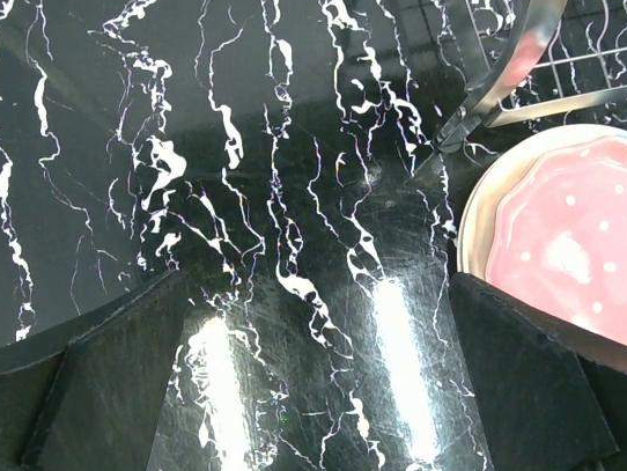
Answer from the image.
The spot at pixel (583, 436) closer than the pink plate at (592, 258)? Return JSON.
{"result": true}
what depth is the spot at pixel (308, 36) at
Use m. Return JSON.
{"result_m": 0.369}
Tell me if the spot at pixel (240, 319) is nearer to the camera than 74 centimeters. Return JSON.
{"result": true}
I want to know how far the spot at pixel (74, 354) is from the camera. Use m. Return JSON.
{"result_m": 0.084}
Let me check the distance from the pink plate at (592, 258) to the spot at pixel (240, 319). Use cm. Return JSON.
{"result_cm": 26.3}
